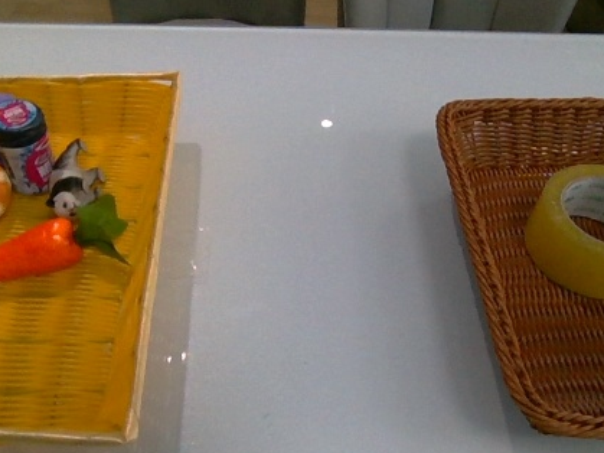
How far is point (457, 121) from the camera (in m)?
0.557
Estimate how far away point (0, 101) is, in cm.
51.6
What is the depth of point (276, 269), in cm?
52.2
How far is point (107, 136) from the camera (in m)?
0.609
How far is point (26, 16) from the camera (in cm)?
204.6
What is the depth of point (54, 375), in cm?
43.8
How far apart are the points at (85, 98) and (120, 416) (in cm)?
38.4
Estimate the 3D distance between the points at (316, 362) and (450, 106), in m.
0.287
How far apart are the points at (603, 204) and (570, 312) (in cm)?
12.3
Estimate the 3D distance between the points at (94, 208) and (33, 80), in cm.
18.4
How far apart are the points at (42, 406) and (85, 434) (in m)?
0.068
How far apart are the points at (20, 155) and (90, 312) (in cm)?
16.6
